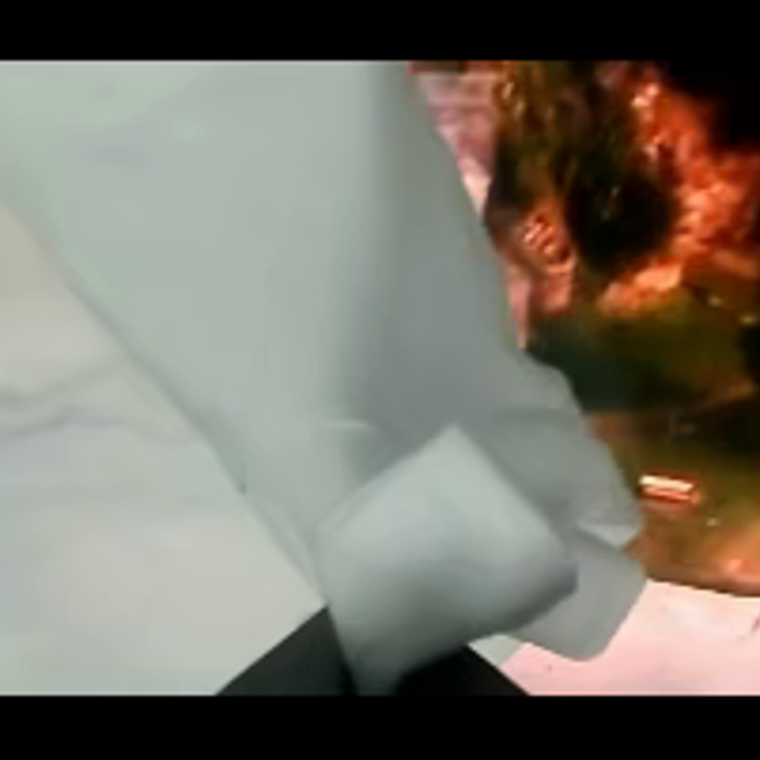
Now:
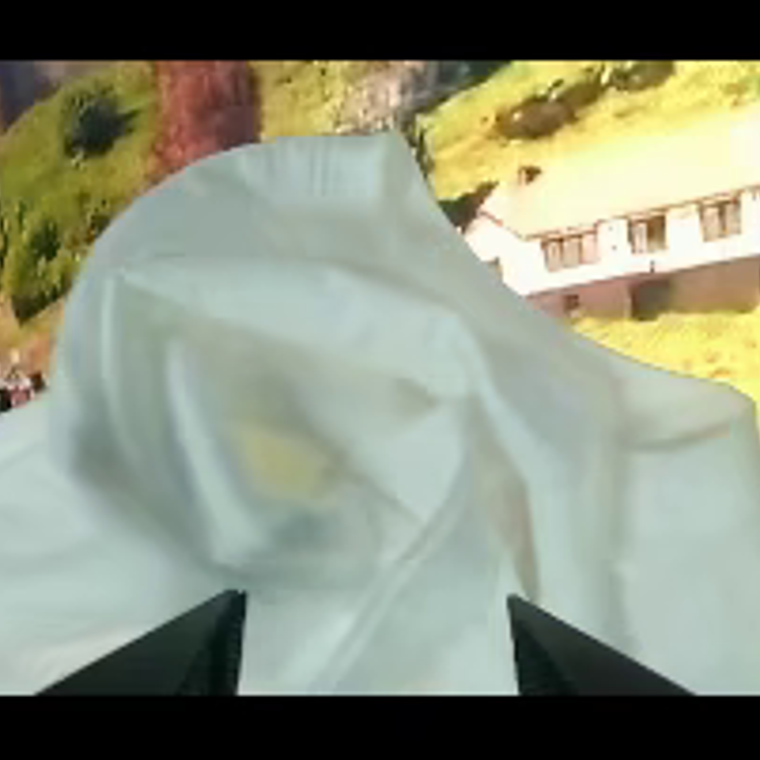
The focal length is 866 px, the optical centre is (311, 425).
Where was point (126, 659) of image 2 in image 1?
on the gripper
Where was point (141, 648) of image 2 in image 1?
on the gripper
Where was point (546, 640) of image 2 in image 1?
on the gripper
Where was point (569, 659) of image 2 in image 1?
on the gripper
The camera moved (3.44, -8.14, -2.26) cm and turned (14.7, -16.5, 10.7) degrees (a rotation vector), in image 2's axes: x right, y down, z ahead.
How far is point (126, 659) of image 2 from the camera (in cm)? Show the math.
Match in image 1: it moves with the camera, so can't triangulate
Depth by eye ≈ 12.5 cm
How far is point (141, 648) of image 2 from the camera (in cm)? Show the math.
Match in image 1: it moves with the camera, so can't triangulate
Depth by eye ≈ 13.0 cm
